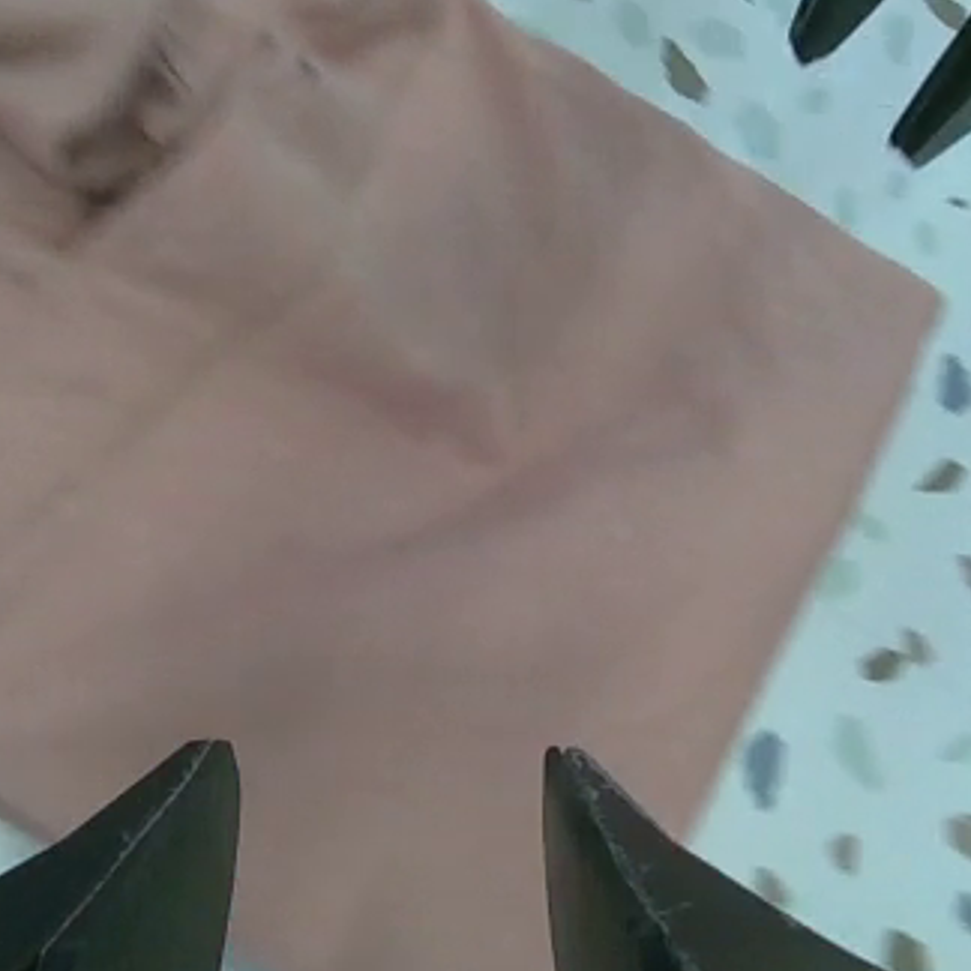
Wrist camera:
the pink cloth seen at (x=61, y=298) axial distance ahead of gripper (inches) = 5.4
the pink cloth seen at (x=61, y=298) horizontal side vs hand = left
